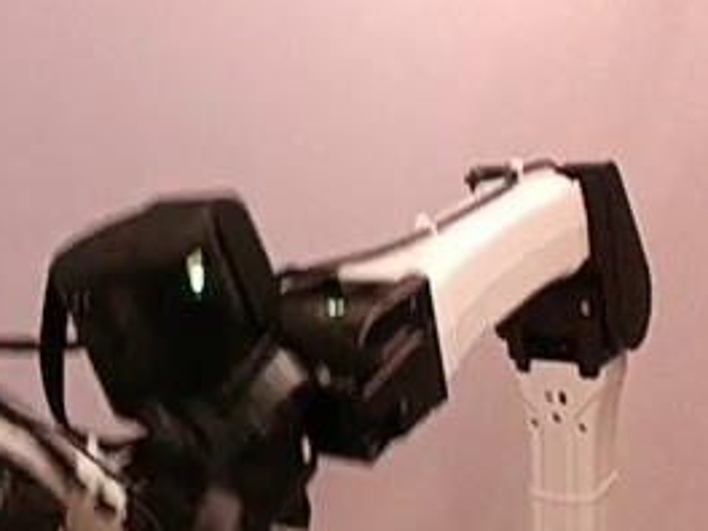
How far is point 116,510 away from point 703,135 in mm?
680

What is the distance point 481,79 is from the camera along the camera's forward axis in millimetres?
793

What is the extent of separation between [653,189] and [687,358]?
155mm

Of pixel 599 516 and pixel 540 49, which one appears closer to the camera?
pixel 599 516

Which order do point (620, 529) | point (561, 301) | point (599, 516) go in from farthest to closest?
point (620, 529)
point (599, 516)
point (561, 301)

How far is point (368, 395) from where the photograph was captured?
13.55 inches

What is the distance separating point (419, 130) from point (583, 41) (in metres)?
0.161

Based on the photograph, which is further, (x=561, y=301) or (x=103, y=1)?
(x=103, y=1)

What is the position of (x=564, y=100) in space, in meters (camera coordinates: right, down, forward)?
(0.181, -0.140, 0.791)

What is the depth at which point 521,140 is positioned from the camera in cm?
80.0

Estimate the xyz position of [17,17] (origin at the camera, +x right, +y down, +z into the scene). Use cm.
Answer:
(-30.1, -23.2, 81.1)

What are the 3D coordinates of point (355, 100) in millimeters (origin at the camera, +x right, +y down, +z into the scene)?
(3, -140, 805)

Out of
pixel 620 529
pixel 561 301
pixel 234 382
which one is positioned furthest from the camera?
pixel 620 529

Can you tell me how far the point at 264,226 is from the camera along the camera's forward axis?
83.4 cm

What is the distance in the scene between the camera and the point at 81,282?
0.983 feet

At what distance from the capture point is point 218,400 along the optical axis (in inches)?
12.15

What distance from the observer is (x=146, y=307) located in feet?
0.965

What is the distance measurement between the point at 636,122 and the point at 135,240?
23.26 inches

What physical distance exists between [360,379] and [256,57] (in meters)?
0.517

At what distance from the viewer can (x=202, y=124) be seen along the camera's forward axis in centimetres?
82.1

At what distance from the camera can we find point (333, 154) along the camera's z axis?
2.679ft

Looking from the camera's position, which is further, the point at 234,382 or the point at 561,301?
the point at 561,301

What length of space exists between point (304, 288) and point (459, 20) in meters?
0.477
